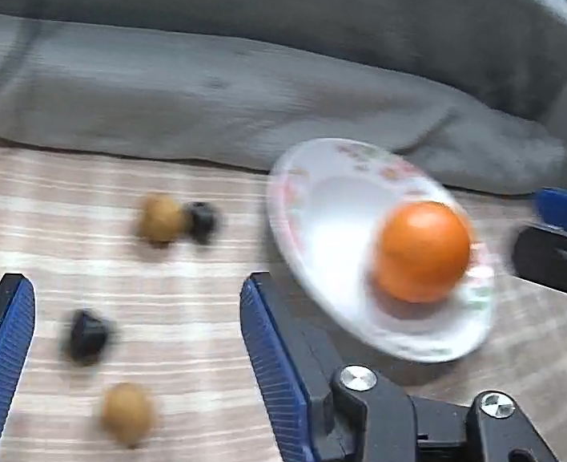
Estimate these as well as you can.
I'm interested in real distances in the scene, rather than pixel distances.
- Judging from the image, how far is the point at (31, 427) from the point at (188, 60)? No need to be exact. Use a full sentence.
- The 3D distance between the point at (31, 427) and the point at (188, 60) comes to 0.23 m.
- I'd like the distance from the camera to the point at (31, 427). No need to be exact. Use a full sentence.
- The camera sees the point at (31, 427) at a depth of 0.18 m.
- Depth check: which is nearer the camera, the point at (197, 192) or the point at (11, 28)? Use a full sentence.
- Of the point at (197, 192) and the point at (11, 28), the shallower in depth is the point at (11, 28).
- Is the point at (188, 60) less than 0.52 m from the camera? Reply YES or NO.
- YES
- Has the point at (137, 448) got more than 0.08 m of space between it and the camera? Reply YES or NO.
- YES
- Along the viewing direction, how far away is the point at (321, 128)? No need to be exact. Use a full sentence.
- Seen from the camera, the point at (321, 128) lies at a depth of 0.36 m.
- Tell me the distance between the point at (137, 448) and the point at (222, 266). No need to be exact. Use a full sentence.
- A string stretched from the point at (137, 448) to the point at (222, 266) would measure 0.12 m.
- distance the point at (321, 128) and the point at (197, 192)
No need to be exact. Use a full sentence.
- The vector from the point at (321, 128) to the point at (197, 192) has a length of 0.11 m.
